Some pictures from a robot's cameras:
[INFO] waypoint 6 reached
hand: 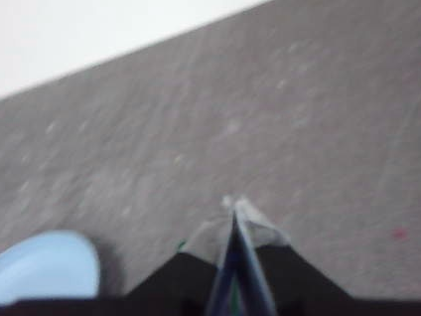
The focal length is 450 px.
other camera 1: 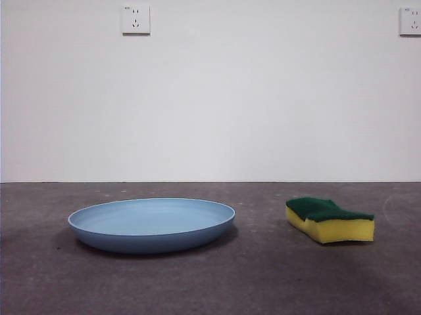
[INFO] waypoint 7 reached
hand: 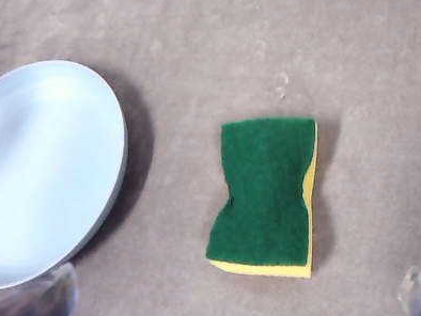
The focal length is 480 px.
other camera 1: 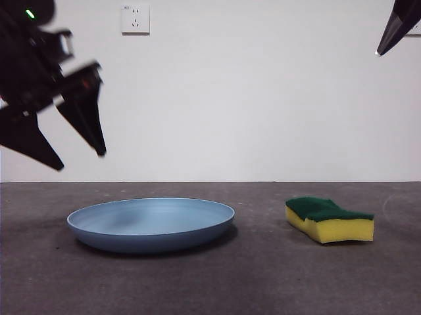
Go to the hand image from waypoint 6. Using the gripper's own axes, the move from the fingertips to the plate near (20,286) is 21.8 centimeters left, 24.7 centimeters down and 25.2 centimeters forward.
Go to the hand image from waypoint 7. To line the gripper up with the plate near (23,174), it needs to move 18.8 centimeters left.
